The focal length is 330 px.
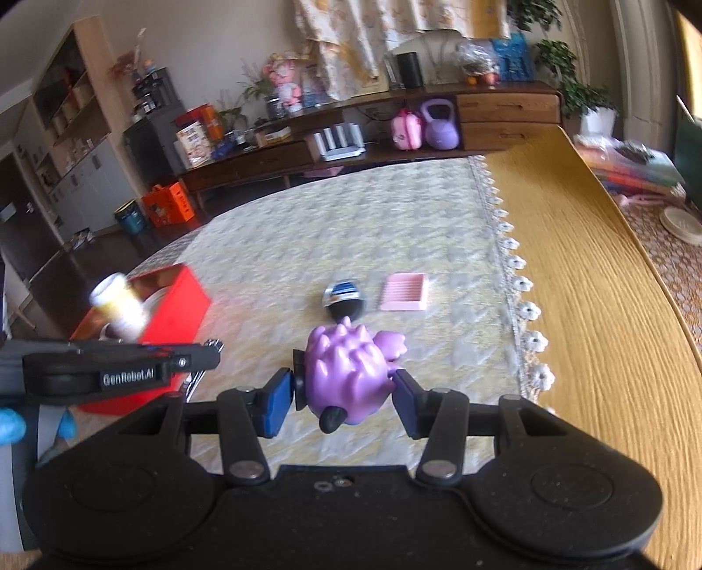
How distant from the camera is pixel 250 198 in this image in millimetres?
2020

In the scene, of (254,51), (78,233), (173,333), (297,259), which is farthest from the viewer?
(78,233)

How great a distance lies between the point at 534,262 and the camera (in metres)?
0.289

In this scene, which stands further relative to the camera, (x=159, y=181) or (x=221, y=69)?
(x=159, y=181)

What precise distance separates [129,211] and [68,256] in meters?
2.023

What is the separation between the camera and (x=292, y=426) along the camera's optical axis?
0.758ft

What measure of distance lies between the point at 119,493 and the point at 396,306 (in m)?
0.270

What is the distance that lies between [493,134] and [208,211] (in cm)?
191.1

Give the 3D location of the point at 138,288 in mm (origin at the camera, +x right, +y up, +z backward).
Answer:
(-289, 15, -394)

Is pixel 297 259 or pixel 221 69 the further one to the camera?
pixel 221 69

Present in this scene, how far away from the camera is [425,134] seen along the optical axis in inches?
57.41

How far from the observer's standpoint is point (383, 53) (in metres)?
1.333

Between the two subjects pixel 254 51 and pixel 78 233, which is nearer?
pixel 254 51

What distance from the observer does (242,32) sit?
150.2 cm

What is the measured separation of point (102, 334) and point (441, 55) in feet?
6.190

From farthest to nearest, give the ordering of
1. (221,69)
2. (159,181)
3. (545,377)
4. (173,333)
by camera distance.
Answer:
(159,181) → (221,69) → (173,333) → (545,377)

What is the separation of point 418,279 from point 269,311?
15.9 cm

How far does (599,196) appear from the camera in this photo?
31.9cm

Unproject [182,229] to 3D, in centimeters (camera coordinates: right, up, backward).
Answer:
(-115.8, 50.0, -210.2)

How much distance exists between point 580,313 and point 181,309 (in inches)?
15.64

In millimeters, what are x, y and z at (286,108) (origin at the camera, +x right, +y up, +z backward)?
(-353, 1157, -1726)

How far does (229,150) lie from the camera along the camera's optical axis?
1.985m

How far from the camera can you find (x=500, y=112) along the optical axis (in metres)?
1.187
